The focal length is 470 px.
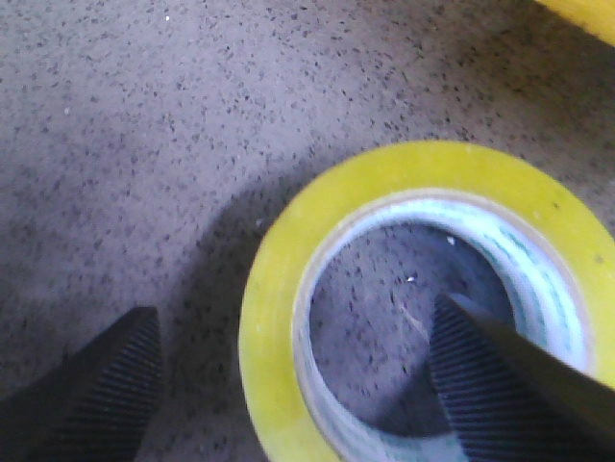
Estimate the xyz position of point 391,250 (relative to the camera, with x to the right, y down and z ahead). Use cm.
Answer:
(3.3, 1.6, 18.4)

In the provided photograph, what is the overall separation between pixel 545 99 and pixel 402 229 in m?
0.076

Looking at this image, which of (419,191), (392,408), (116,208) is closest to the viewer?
(419,191)

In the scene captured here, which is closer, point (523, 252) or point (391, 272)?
point (523, 252)

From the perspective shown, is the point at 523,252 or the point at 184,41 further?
the point at 184,41

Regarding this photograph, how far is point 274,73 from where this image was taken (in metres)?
0.201

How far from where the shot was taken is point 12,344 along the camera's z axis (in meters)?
0.188

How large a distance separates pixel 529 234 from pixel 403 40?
9.7 cm

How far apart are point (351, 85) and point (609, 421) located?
15.7 centimetres

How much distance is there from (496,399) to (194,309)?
130mm

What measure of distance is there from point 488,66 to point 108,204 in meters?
0.166

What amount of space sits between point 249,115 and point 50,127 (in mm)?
86

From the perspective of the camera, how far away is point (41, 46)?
21.2 centimetres

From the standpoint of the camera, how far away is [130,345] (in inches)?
3.62

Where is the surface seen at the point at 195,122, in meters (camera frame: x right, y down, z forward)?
(-0.048, -0.037, 0.201)

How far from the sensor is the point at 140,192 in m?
0.197

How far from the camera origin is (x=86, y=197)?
0.198m

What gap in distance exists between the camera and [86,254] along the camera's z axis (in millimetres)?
194

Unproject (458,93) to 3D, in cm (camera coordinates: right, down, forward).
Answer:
(6.1, -4.7, 19.1)

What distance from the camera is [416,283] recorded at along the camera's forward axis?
182 mm

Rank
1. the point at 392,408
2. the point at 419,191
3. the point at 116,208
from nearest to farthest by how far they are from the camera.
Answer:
1. the point at 419,191
2. the point at 392,408
3. the point at 116,208

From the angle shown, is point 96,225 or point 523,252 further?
point 96,225

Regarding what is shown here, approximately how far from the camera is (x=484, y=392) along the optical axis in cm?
8.7
